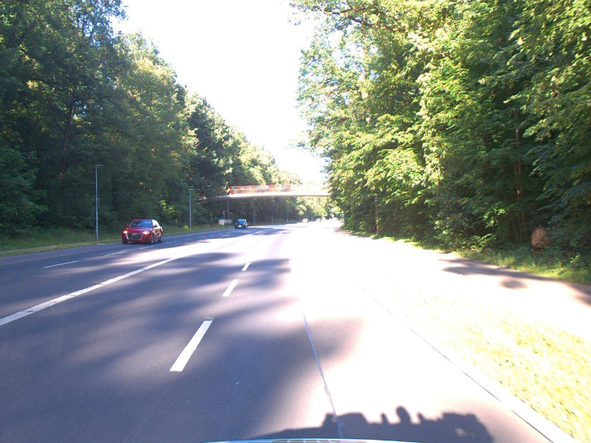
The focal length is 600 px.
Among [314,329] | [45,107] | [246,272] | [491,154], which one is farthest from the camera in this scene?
[45,107]

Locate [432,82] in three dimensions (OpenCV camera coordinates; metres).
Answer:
(5.79, -5.61, 25.31)

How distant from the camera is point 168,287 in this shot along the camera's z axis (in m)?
13.2

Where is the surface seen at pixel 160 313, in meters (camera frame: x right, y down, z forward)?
(-2.18, 1.42, 9.59)

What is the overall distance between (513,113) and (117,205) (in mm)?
45500

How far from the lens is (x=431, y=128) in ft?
85.5

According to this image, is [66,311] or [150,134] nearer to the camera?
[66,311]

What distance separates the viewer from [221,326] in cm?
855

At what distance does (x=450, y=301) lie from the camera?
10.8m

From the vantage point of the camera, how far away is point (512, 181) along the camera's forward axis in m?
24.7

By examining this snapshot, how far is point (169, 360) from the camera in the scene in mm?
6443

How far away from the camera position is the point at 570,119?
1326 centimetres

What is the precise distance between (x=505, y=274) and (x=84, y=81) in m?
31.8

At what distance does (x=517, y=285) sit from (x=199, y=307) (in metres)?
7.61

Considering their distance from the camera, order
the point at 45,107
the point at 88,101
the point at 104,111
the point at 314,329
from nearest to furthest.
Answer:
1. the point at 314,329
2. the point at 88,101
3. the point at 104,111
4. the point at 45,107

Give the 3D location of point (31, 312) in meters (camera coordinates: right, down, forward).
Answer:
(-4.18, 1.38, 9.38)

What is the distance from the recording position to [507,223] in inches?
861

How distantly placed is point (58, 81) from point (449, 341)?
3956 cm

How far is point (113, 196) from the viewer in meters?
58.3

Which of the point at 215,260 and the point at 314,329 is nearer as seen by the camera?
the point at 314,329

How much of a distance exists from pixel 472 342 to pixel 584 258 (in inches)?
382

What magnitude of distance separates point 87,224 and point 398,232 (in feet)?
81.3

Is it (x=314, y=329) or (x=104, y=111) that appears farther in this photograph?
(x=104, y=111)
